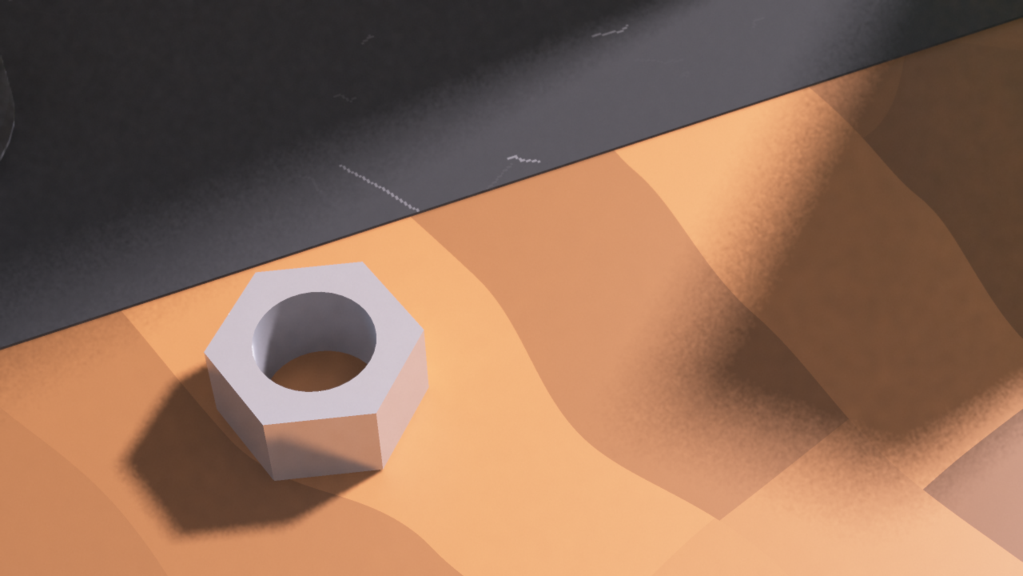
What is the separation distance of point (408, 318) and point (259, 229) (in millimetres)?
48

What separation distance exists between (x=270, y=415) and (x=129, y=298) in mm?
51

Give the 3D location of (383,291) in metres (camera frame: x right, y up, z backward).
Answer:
(-0.022, -0.001, -0.352)

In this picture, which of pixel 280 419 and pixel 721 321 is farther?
pixel 721 321

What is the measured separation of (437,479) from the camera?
1.143 feet

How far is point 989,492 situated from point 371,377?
105 mm

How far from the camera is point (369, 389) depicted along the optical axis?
339 millimetres

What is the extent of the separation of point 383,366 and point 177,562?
4.7 cm

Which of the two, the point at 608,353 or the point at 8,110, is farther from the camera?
the point at 8,110

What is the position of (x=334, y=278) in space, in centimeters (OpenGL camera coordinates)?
(-3.0, 0.2, -35.4)

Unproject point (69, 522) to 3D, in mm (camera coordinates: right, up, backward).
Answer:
(-74, -39, -345)

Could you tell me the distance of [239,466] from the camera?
0.351 metres

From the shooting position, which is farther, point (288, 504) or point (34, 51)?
point (34, 51)

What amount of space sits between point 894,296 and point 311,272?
4.13 inches

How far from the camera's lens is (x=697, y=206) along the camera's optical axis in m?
0.385

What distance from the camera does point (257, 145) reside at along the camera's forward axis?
39.5cm

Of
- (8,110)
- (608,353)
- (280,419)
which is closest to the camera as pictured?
(280,419)

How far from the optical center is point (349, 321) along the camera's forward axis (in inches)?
14.04

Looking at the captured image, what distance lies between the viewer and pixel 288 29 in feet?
1.360

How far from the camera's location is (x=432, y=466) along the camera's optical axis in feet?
1.149

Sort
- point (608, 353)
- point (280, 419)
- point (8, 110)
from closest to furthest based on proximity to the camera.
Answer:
point (280, 419) → point (608, 353) → point (8, 110)

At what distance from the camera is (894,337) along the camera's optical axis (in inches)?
14.38

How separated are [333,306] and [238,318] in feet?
0.055
